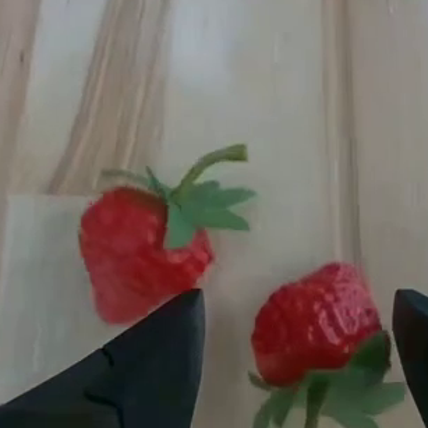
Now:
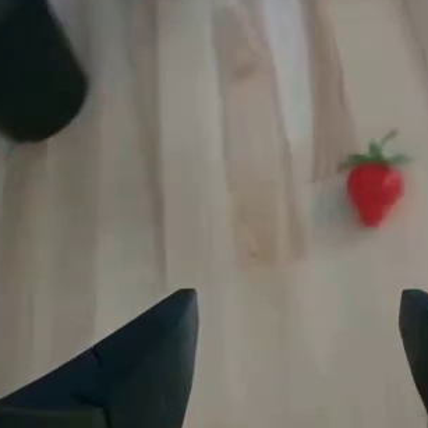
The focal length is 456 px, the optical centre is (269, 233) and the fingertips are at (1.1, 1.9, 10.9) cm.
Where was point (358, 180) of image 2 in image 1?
[110, 220]
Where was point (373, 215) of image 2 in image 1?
[121, 303]
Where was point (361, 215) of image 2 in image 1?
[98, 295]
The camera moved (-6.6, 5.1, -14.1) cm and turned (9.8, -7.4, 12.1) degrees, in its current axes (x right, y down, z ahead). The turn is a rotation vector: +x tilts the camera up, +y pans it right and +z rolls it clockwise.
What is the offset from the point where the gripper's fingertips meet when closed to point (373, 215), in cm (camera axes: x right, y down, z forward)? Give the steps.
Match in image 1: (121, 303)
Lens distortion: small
With the camera's turn undone = (121, 303) rotated by (-9.8, 7.4, -12.1) degrees = (204, 406)
Disparity in y = 406 - 215 = 191 px
Pixels from centre = 406 - 233 = 173 px
Depth = (focal length × move down - pixels from centre × move ahead) / disparity = (456 × 5.1 - 173 × (-14.1)) / 191 = (2325.6 - (-2439.3)) / 191 = 4764.9 / 191 = 24.9 cm
Right of the camera = (x - centre x) × depth / focal length = (373 - 269) × 24.9 / 456 = 5.7 cm
Down from the camera = (y - centre y) × depth / focal length = (215 - 233) × 24.9 / 456 = -1.0 cm
From the fingertips = (right, down, depth) - fingertips = (5.7, -1.0, 24.9) - (1.1, 1.9, 10.9) = (4.6, -2.9, 14.0) cm
Is that point where the fingertips would close? no
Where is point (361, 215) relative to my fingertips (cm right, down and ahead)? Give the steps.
Match in image 1: (98, 295)
Lens distortion: small
With the camera's turn undone = (98, 295) rotated by (-9.8, 7.4, -12.1) degrees = (181, 402)
Disparity in y = 402 - 215 = 187 px
Pixels from centre = 402 - 233 = 169 px
Depth = (focal length × move down - pixels from centre × move ahead) / disparity = (456 × 5.1 - 169 × (-14.1)) / 187 = (2325.6 - (-2382.9)) / 187 = 4708.5 / 187 = 25.2 cm
Right of the camera = (x - centre x) × depth / focal length = (361 - 269) × 25.2 / 456 = 5.1 cm
Down from the camera = (y - centre y) × depth / focal length = (215 - 233) × 25.2 / 456 = -1.0 cm
From the fingertips = (right, down, depth) - fingertips = (5.1, -1.0, 25.2) - (1.1, 1.9, 10.9) = (4.0, -2.9, 14.3) cm
Is that point where the fingertips would close? no
